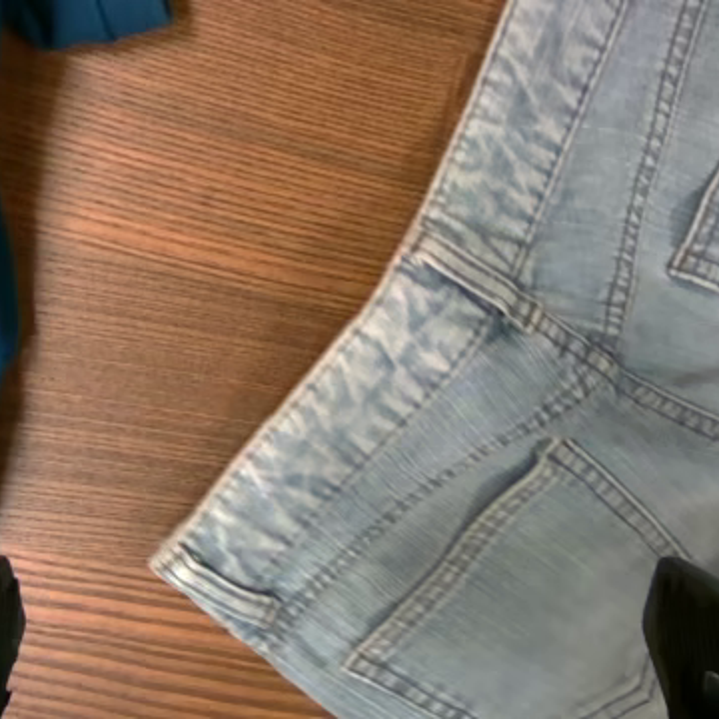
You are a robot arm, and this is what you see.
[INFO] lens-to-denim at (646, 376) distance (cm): 26.6
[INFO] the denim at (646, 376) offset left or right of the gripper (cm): right by 12.7
